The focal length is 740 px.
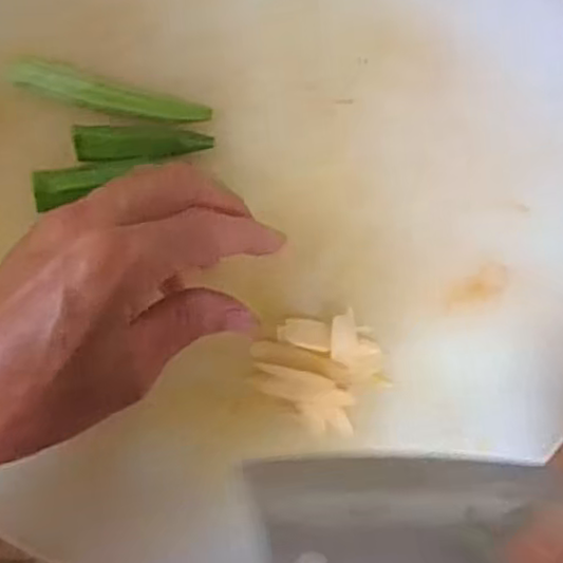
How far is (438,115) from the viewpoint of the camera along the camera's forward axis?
37.7 centimetres

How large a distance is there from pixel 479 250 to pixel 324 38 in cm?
13.6

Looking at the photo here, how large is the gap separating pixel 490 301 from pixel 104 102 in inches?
8.37

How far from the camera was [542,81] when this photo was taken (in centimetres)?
37.8

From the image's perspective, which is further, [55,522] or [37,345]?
[55,522]

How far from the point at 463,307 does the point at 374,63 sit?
5.27 inches

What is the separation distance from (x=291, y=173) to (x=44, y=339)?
6.37 inches

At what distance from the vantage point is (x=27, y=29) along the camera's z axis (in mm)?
377

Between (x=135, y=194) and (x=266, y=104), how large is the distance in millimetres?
117

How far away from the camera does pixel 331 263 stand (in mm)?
359

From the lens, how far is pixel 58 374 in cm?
25.2

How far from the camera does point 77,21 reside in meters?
0.381

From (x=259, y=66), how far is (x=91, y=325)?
0.613ft

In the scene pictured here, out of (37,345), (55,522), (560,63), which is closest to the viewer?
(37,345)

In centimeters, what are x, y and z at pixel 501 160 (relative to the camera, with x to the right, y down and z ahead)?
(11.1, -6.2, 37.3)

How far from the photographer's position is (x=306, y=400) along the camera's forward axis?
34.0cm

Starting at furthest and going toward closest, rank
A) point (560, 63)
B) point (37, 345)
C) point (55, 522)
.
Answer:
point (560, 63) > point (55, 522) > point (37, 345)

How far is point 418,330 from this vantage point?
1.169ft

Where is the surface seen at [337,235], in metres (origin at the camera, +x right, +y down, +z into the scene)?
(0.027, -0.023, 0.363)

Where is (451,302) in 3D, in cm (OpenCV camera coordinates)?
(8.2, 1.0, 35.9)

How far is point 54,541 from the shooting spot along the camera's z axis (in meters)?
0.336

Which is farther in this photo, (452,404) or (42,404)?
(452,404)

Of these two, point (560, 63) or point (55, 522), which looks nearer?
point (55, 522)
